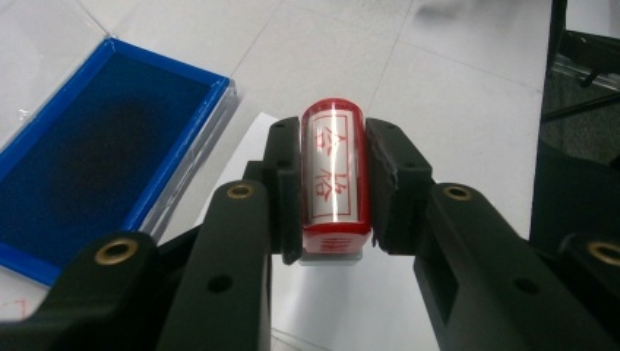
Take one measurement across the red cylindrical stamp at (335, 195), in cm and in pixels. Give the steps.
Actual size ≈ 5.3 cm
Edges: (334, 98), (336, 252)
Size in the image = √((336 − 334)² + (252 − 98)²) = 154 px
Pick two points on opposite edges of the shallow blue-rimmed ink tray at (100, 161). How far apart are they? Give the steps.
Actual size ≈ 13.2 cm
Edges: (30, 276), (162, 57)
Size in the image = √((162 − 30)² + (276 − 57)²) = 256 px
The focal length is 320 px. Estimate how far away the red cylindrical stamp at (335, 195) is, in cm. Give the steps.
Depth = focal length × actual size ÷ size in the image = 320 × 5.3 ÷ 154 = 11.0 cm
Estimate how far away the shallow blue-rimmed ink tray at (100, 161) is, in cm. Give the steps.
Depth = focal length × actual size ÷ size in the image = 320 × 13.2 ÷ 256 = 16.5 cm
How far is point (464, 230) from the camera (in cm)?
6.6
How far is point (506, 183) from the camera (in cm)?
18.9
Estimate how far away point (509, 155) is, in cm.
19.7
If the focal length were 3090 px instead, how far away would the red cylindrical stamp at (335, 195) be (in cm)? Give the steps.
Depth = focal length × actual size ÷ size in the image = 3090 × 5.3 ÷ 154 = 106.3 cm
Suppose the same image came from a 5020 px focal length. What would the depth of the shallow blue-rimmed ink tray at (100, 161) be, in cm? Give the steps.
Depth = focal length × actual size ÷ size in the image = 5020 × 13.2 ÷ 256 = 258.8 cm
